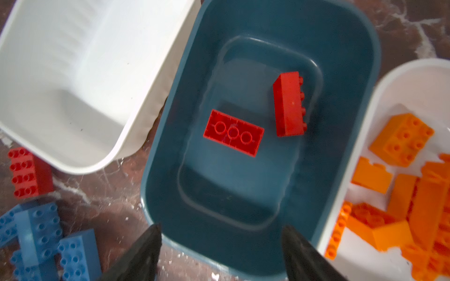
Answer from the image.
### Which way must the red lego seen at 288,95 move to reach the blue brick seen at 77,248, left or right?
left

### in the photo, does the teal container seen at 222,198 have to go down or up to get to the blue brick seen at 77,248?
down

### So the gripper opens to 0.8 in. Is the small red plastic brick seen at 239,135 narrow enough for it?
no

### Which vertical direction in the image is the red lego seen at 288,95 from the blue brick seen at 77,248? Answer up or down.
up

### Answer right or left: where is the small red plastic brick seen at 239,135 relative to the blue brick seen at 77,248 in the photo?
right

